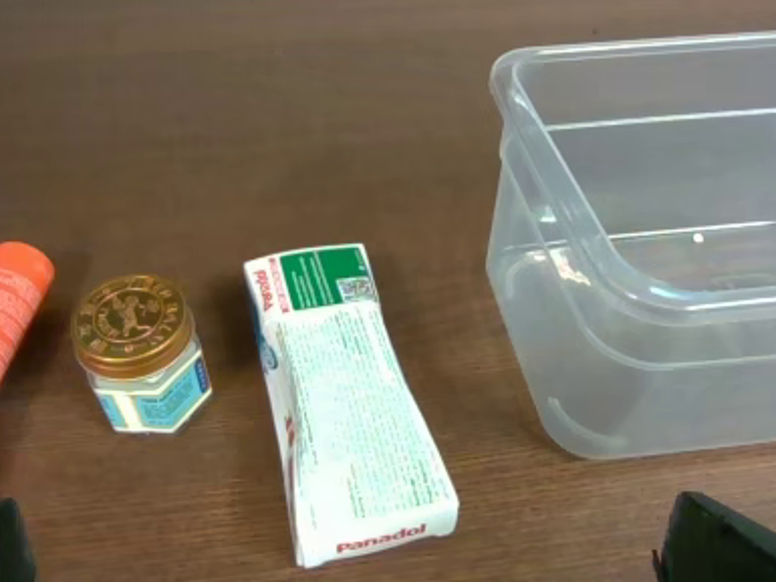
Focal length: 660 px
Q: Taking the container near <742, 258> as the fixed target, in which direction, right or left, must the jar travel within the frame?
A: Right.
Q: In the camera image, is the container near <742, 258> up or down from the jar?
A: Up.
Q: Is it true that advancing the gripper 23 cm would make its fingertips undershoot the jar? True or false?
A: False.
